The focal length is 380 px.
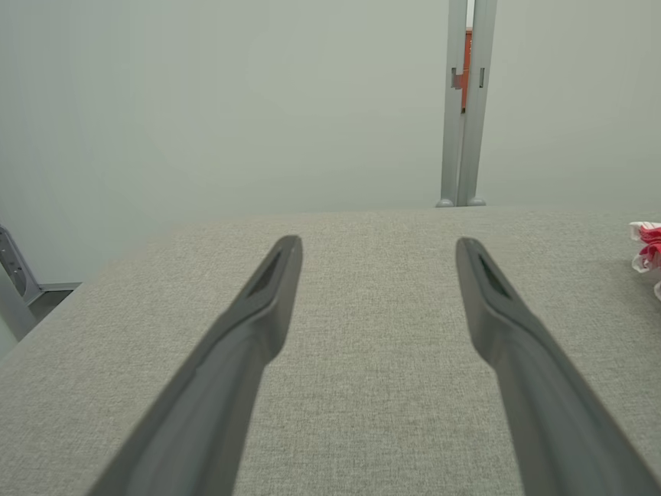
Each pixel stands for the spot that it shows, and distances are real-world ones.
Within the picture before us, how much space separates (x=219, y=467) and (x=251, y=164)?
74.9cm

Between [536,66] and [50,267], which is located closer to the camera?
[536,66]

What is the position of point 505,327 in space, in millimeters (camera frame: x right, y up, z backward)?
(36, -17, -76)

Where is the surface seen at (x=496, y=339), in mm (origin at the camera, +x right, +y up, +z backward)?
(36, -20, -78)

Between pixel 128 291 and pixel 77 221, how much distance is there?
2.000 feet

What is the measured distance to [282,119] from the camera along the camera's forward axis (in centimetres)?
71.7

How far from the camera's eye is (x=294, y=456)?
0.705 ft

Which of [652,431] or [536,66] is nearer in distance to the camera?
[652,431]

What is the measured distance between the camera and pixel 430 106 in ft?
2.239

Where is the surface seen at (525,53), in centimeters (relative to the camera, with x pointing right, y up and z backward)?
(34.8, 35.0, -61.8)

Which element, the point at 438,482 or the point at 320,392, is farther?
the point at 320,392

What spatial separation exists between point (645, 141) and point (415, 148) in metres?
0.466

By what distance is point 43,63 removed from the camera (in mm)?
692

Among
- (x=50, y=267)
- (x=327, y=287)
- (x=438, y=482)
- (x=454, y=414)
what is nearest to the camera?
(x=438, y=482)

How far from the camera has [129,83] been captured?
0.702 meters

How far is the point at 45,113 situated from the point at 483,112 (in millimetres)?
845

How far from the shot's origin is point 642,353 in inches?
9.16

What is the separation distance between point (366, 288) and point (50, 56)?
2.467 feet

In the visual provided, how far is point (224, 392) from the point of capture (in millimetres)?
66

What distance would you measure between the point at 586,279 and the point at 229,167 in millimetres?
664

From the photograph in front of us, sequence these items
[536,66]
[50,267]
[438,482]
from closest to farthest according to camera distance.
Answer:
1. [438,482]
2. [536,66]
3. [50,267]

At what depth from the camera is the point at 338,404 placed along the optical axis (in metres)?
0.236

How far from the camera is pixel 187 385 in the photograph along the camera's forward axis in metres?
0.065
